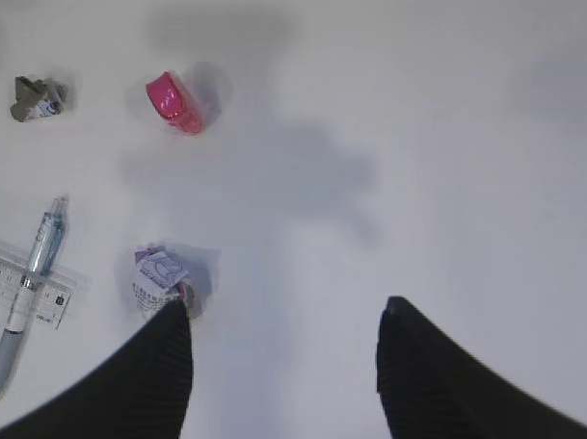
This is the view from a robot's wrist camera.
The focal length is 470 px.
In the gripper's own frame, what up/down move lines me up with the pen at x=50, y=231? down 2.9 inches
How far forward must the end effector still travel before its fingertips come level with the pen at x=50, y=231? 7.7 inches
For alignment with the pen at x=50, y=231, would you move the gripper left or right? left
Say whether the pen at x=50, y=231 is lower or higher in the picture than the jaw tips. higher
